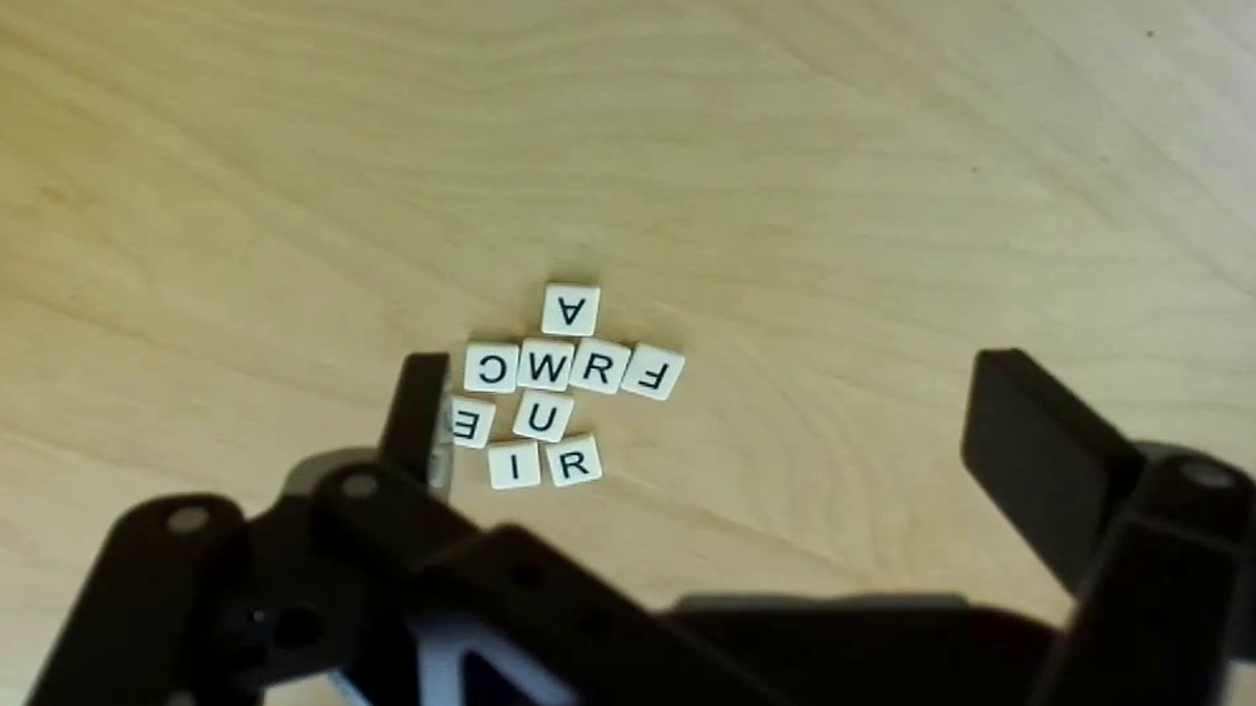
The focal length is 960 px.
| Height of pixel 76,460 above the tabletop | 0.000 meters |
